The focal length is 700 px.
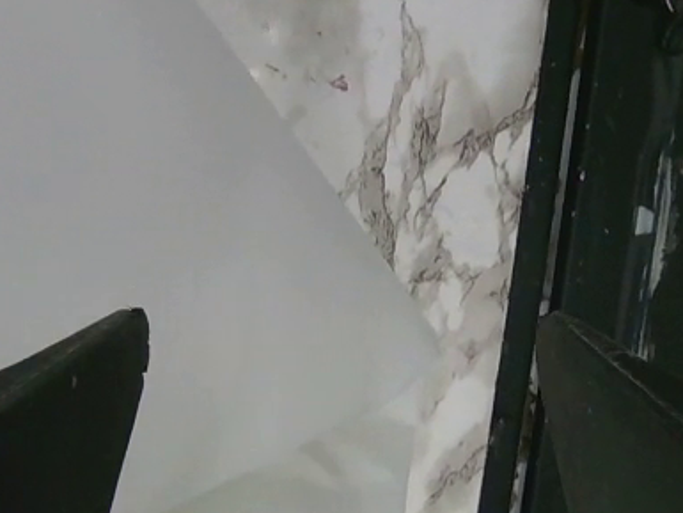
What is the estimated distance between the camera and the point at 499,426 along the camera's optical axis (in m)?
0.376

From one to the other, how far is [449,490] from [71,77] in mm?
270

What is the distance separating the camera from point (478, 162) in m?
0.340

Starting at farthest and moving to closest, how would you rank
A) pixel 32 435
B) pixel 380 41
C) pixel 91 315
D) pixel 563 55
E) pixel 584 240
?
pixel 584 240, pixel 563 55, pixel 380 41, pixel 91 315, pixel 32 435

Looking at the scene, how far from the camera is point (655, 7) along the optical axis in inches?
14.43

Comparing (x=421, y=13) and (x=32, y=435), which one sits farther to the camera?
(x=421, y=13)

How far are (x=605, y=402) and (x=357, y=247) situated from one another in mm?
216

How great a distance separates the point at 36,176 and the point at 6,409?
0.186m

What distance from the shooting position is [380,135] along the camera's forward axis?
0.315 m

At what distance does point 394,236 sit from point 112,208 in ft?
0.415

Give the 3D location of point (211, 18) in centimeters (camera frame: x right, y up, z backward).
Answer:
(-5.1, 9.5, -27.6)

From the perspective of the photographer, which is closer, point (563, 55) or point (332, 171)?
point (332, 171)

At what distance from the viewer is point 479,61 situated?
1.084 feet

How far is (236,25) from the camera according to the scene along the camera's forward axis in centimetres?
28.1

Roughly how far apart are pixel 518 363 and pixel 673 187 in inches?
5.46

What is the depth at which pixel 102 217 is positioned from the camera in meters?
0.272

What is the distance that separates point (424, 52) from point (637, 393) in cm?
24.9

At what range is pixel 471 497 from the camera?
375 millimetres

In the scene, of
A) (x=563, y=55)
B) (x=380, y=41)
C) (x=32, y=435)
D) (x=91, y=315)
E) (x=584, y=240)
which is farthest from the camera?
(x=584, y=240)

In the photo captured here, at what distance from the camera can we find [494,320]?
0.360 metres

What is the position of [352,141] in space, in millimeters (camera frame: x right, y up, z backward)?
(5, 52, -310)

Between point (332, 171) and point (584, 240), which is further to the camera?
point (584, 240)

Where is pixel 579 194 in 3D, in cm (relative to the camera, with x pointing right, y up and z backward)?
(13.0, 3.4, -37.2)
